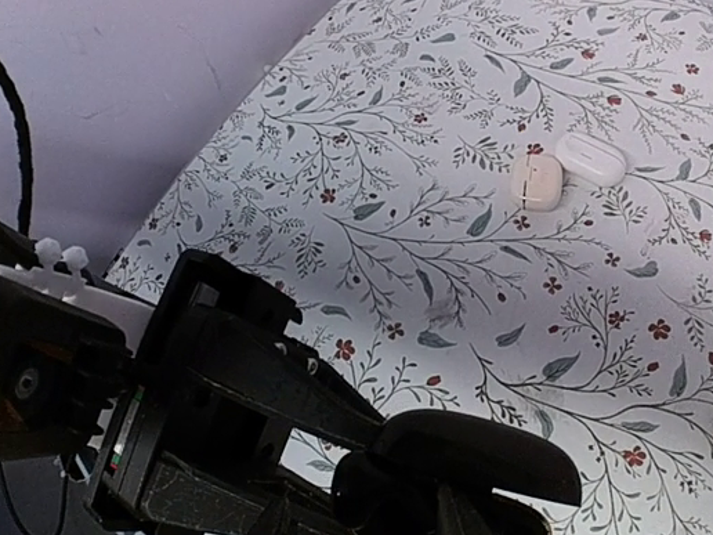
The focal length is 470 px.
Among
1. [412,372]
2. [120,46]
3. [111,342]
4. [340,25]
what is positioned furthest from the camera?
[340,25]

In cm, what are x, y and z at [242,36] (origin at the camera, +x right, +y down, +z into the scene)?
(-17.1, -34.6, 63.7)

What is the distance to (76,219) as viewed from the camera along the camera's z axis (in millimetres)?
564

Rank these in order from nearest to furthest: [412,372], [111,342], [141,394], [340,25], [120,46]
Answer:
[111,342] → [141,394] → [412,372] → [120,46] → [340,25]

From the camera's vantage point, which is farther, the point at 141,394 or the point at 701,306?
the point at 701,306

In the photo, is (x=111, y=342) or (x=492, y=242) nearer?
(x=111, y=342)

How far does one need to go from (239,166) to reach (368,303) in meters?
0.258

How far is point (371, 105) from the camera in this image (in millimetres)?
510

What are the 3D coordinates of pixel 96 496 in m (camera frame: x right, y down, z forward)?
(-0.085, 0.074, 0.125)

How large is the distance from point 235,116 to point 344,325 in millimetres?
355

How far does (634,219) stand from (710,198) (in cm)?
7.8

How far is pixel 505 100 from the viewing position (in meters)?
0.444

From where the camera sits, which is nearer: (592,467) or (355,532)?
(355,532)

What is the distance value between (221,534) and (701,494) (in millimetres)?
314

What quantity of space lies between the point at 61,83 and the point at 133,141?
0.138m

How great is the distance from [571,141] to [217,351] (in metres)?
0.354

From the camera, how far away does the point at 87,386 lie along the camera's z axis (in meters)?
0.092

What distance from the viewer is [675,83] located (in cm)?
37.7

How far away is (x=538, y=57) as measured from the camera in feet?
1.488

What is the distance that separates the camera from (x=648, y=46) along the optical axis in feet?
1.336

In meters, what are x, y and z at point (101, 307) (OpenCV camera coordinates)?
(-0.075, 0.012, 0.125)

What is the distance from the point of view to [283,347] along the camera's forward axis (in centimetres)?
14.3

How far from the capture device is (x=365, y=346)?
0.387 metres
